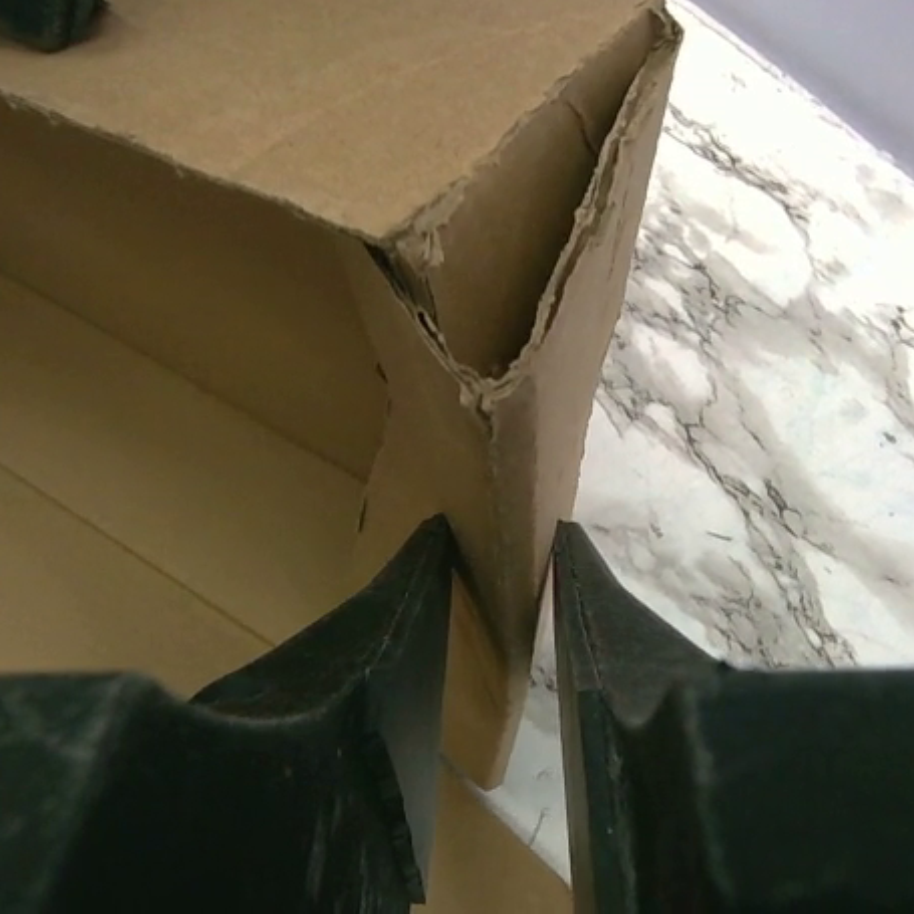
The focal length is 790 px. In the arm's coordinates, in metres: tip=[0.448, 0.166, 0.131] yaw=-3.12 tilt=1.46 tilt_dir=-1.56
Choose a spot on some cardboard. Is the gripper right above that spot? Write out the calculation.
Cardboard: at (382, 151)
Spot straight below the gripper: (507, 540)
Error right in the picture ≈ -0.020 m
Error up in the picture ≈ -0.001 m
Picture right, in the arm's axes = (cos(yaw), sin(yaw)) = (cos(-3.12), sin(-3.12)) = (-1.000, -0.022)
Picture up, in the arm's axes = (-sin(yaw), cos(yaw)) = (0.022, -1.000)
Move = error right · picture right + error up · picture up = -0.020 · (-1.000, -0.022) + (-0.001) · (0.022, -1.000) = (0.020, 0.001) m
Goal = tip + move = (0.448, 0.166) + (0.020, 0.001) = (0.468, 0.167) m
Length of the move = √(0.020² + 0.001²) = 0.02002 m
Lined up (within 0.02 m)? 0.02002 ≥ 0.02, so no
